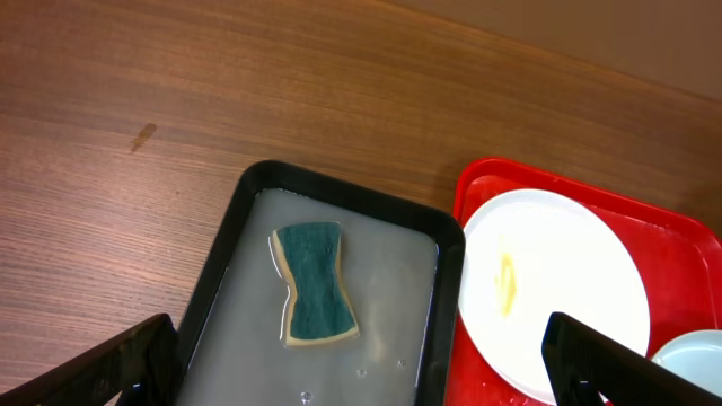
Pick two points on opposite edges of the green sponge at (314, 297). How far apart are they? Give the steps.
Real span ≈ 9.2 cm
Edge pixels: (301, 223), (323, 343)
Span in pixels = √((323 − 301)² + (343 − 223)²) = 122 px
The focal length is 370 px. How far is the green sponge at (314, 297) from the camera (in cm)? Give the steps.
Depth = focal length × real span / span in pixels = 370 × 9.2 / 122 = 27.9 cm
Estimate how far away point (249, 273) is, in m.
0.296
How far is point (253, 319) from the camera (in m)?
0.284
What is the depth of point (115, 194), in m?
0.303
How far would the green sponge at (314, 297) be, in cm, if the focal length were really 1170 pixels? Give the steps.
Depth = focal length × real span / span in pixels = 1170 × 9.2 / 122 = 88.2 cm
